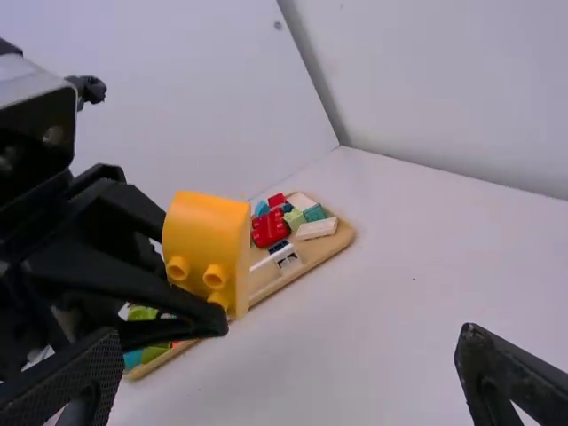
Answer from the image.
1. Does the end effector have to travel left to line up with the yellow block located at <206, 238>?
Yes.
2. The yellow block located at <206, 238> relative to the end effector axis, up/down, as seen from the wrist camera? Report lengths in cm. Count down as positive.
-0.6
3. From this vantage point, how far off is the yellow block located at <206, 238>? Report lengths in cm.
13.6
